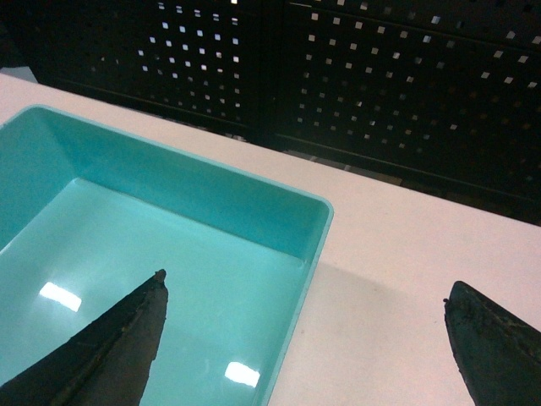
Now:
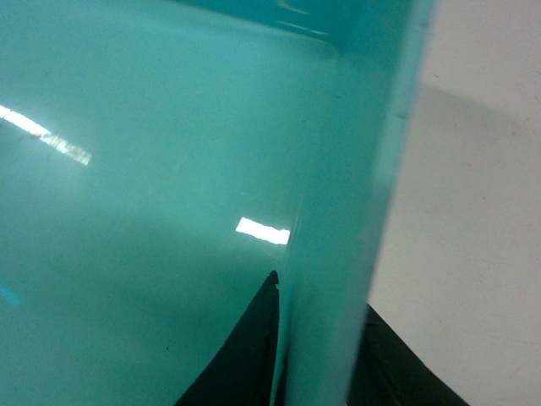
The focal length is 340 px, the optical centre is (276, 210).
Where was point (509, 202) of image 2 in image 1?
[378, 336]
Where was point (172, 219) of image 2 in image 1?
[213, 355]
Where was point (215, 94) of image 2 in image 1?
[234, 290]
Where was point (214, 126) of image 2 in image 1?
[233, 306]
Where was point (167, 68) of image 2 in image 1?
[211, 278]
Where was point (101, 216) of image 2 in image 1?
[178, 355]
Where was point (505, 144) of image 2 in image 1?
[374, 306]
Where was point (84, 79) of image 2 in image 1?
[170, 286]
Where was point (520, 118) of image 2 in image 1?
[380, 293]
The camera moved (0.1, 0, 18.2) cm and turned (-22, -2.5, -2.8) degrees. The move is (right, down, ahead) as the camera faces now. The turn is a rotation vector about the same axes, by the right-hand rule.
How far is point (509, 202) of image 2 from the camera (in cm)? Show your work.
Same point in image 1: (378, 336)
Lens distortion: small
Corrected for the turn = (378, 336) rotated by (22, 2.5, 2.8) degrees = (384, 206)
Shift in x = 384 − 509 = -125 px
Pixels from centre = 384 − 276 = 108 px
Depth = (focal length × move right − pixels from centre × move ahead) / shift = (340 × 0.1 − 108 × 18.2) / (-125) = (34 − 1965.6) / (-125) = -1931.6 / (-125) = 15.5 cm
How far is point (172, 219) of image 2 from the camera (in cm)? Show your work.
Same point in image 1: (213, 355)
Lens distortion: small
Corrected for the turn = (213, 355) rotated by (22, 2.5, 2.8) degrees = (229, 214)
Shift in x = 229 − 172 = 57 px
Pixels from centre = 229 − 276 = -47 px
Depth = (focal length × move right − pixels from centre × move ahead) / shift = (340 × 0.1 − (-47) × 18.2) / 57 = (34 − (-855.4)) / 57 = 889.4 / 57 = 15.6 cm
